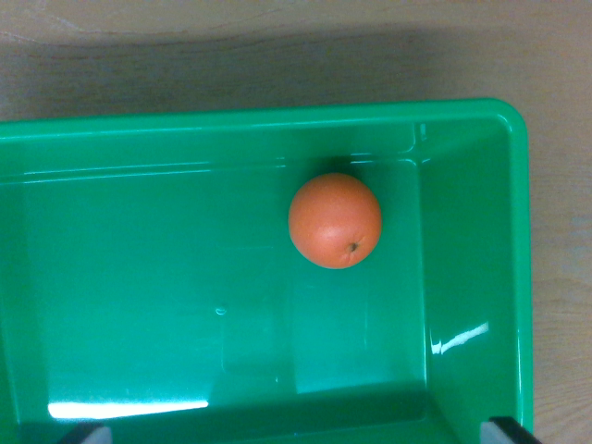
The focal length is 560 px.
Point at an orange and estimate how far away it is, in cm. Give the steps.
Pixel: (335, 220)
Edges: (335, 173), (335, 268)
Apparent size = 268 − 173 = 95 px
True size ≈ 7.1 cm
Depth = focal length × true size / apparent size = 560 × 7.1 / 95 = 41.9 cm
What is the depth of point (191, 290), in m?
0.46
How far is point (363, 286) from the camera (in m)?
0.48
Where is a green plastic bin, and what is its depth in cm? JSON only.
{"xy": [476, 231], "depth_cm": 39.3}
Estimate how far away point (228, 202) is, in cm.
45.9
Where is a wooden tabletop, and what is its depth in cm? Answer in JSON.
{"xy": [277, 51], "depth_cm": 45.4}
